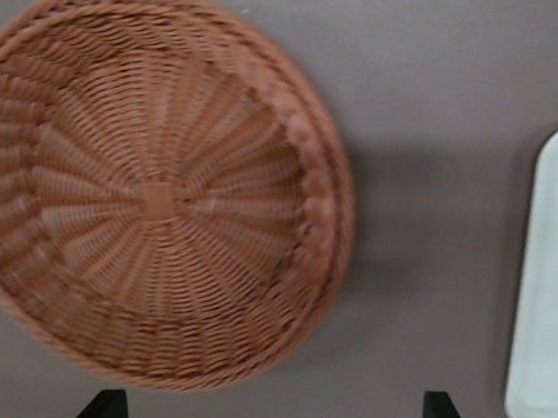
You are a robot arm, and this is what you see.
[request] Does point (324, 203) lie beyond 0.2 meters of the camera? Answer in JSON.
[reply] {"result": true}
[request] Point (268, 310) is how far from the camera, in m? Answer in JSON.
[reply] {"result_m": 0.396}
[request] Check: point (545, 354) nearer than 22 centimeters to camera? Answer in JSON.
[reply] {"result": false}
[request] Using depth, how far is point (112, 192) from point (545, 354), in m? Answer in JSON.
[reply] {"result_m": 0.377}
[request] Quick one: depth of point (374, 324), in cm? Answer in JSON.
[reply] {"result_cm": 41.3}
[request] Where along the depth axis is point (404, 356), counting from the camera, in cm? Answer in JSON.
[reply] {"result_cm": 41.7}
